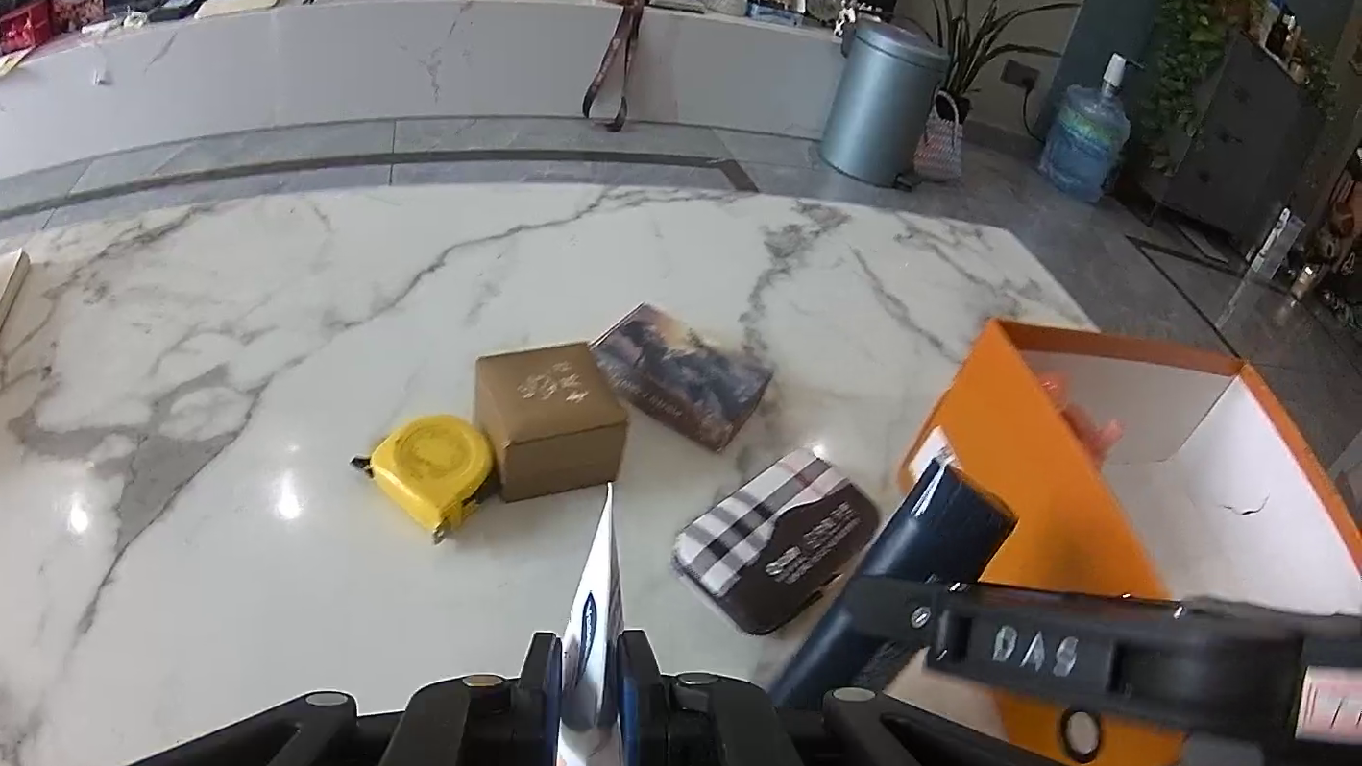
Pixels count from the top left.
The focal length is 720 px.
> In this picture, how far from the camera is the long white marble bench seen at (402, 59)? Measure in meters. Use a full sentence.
The long white marble bench seen at (402, 59) appears at a camera distance of 1.390 m.
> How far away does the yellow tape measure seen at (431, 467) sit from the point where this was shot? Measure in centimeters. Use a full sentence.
The camera sees the yellow tape measure seen at (431, 467) at a depth of 31.8 cm.
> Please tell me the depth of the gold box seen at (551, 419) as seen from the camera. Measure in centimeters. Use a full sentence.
The distance between the lens and the gold box seen at (551, 419) is 31.4 cm.
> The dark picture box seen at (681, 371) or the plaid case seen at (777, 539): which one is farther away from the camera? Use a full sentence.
Out of the dark picture box seen at (681, 371) and the plaid case seen at (777, 539), the one further from the camera is the dark picture box.
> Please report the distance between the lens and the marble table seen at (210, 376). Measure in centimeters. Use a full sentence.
The depth of the marble table seen at (210, 376) is 36.4 cm.
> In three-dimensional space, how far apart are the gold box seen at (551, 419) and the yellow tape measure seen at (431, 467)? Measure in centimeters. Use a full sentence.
The Euclidean distance from the gold box seen at (551, 419) to the yellow tape measure seen at (431, 467) measures 5.9 cm.
